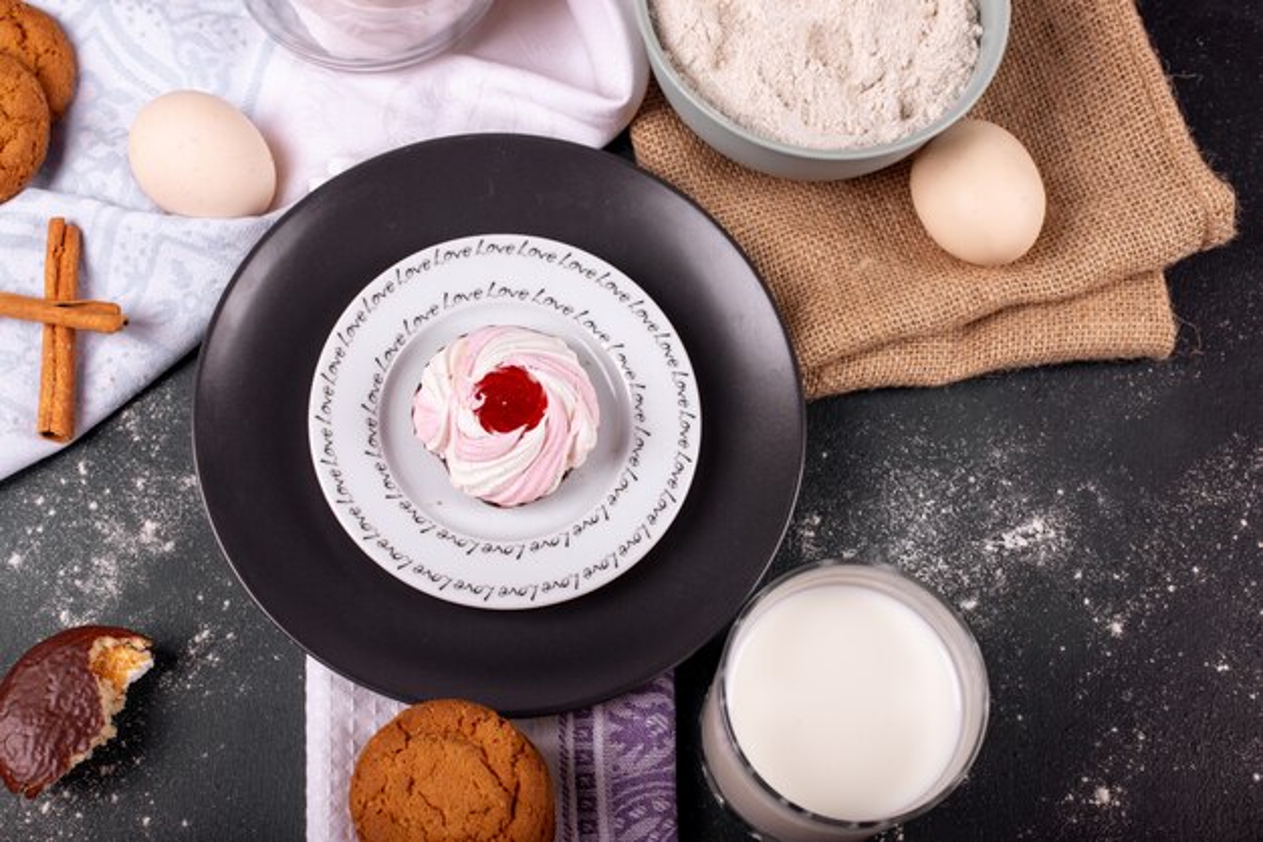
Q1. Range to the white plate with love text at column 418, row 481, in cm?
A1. 79.1

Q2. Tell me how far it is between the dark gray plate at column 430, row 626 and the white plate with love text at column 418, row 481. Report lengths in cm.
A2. 5.8

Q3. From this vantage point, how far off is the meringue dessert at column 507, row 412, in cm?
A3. 74.9

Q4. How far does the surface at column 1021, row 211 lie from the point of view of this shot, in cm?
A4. 78.5

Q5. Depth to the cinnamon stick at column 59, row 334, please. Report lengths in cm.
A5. 80.3

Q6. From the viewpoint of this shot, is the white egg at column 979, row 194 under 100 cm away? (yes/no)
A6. yes

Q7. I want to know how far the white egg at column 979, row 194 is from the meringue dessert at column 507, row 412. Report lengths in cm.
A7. 20.5

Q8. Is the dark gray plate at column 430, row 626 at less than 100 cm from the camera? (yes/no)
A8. yes

